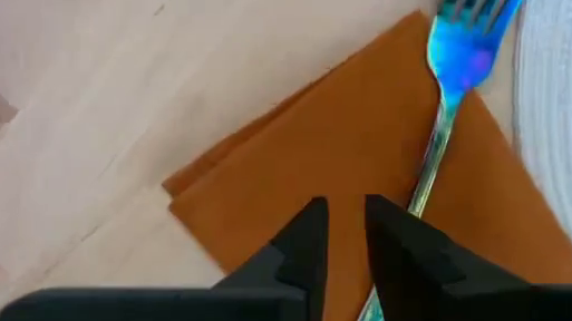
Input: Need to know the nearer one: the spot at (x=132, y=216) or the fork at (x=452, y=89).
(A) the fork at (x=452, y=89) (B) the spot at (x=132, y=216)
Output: A
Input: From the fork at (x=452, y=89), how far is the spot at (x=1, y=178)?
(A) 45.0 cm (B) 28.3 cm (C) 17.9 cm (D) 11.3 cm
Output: C
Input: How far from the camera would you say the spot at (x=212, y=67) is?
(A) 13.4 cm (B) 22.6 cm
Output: A
